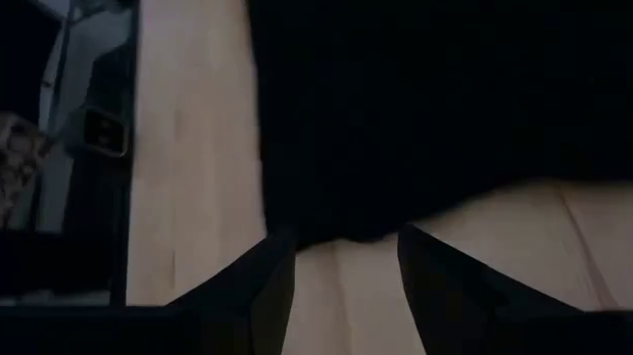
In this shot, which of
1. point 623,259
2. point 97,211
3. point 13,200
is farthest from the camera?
point 13,200

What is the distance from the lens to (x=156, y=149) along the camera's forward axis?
1.081 ft

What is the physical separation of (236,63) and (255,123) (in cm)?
7.7

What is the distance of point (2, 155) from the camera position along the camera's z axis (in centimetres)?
177.5

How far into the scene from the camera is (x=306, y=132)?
10.27 inches

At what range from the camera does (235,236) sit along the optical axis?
0.26 meters

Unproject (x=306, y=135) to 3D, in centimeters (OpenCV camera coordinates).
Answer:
(-0.8, -3.3, 26.0)

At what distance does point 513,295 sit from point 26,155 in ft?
8.19

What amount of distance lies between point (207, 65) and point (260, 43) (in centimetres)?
6.4

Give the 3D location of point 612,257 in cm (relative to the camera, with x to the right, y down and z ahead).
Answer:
(14.6, 4.0, 16.2)

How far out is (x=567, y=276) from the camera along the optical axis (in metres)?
0.17

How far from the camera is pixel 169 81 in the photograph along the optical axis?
356 mm

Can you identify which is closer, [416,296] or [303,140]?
[416,296]

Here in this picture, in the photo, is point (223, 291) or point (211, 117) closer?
point (223, 291)

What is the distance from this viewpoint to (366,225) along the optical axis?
0.22m

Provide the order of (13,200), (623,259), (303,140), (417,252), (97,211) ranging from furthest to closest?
1. (13,200)
2. (97,211)
3. (303,140)
4. (623,259)
5. (417,252)

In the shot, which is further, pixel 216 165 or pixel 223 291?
pixel 216 165

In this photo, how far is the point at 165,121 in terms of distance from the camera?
13.28 inches

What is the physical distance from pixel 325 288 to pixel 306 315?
2.2 centimetres

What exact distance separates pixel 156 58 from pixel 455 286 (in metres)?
0.41

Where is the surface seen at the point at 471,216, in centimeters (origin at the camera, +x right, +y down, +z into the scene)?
(9.1, 2.3, 19.4)

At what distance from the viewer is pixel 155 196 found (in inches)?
12.15

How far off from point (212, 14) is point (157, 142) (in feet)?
0.51
